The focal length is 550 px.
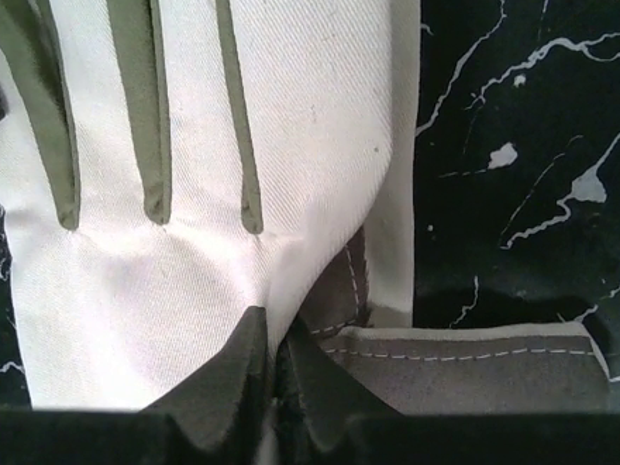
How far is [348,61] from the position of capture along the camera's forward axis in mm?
117

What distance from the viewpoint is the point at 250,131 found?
0.131 m

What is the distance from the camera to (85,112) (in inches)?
6.04

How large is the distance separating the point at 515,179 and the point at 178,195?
0.088 m

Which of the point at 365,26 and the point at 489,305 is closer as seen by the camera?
the point at 365,26

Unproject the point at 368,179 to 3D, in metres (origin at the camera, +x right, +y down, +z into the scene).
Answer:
(0.013, -0.012, 0.122)

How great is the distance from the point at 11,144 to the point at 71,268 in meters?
0.042

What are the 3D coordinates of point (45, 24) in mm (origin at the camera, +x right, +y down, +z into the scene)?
(-76, -60, 156)

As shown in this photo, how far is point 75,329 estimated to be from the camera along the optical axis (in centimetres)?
17.6

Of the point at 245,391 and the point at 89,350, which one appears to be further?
the point at 89,350

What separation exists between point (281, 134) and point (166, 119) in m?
0.035

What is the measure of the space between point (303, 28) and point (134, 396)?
122mm

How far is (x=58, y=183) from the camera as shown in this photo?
0.164m

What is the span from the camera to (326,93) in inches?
4.75

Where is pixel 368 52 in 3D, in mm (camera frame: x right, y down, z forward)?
(12, -37, 115)

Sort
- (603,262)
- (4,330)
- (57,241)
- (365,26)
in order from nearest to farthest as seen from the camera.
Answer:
(365,26)
(603,262)
(57,241)
(4,330)

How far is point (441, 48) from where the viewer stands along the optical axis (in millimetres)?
138

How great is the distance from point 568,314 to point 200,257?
3.88 inches

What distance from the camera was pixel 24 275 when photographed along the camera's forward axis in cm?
17.8

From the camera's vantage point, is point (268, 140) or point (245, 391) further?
point (268, 140)

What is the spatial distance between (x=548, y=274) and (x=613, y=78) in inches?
1.92

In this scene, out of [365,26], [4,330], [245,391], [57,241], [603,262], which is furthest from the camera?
[4,330]

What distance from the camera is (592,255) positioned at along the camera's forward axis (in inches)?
5.46
